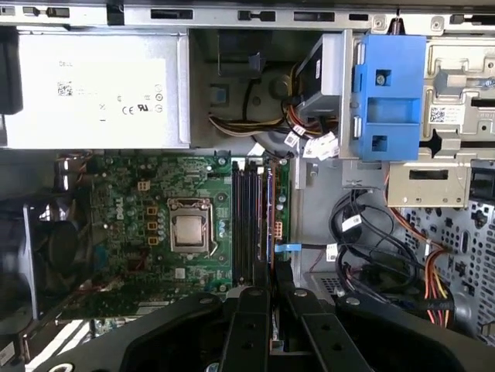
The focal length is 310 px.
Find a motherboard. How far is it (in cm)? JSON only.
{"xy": [164, 209], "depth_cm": 36.6}
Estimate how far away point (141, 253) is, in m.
0.37
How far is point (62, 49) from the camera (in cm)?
20.6
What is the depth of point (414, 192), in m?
0.22
